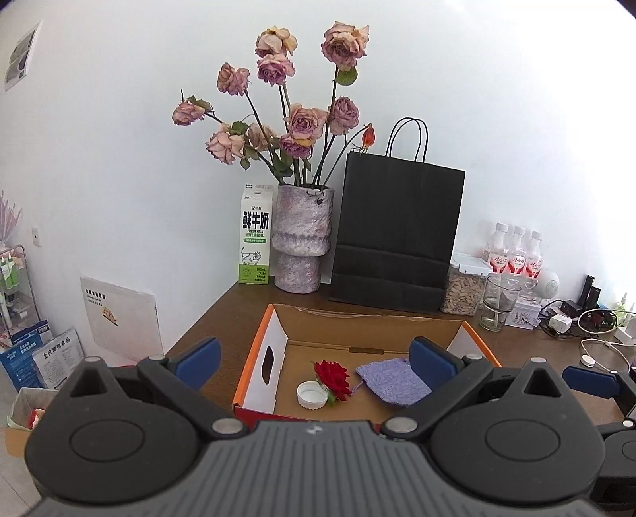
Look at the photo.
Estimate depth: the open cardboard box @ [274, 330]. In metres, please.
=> Its depth is about 0.431 m.
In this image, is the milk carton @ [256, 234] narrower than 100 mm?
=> Yes.
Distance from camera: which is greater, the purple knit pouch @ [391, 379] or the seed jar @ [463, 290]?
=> The seed jar lies farther out.
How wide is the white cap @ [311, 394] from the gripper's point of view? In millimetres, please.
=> That'd be about 40 mm.
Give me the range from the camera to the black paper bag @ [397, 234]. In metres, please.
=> Approximately 0.611 m.
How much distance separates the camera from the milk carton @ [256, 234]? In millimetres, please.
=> Roughly 668 mm.
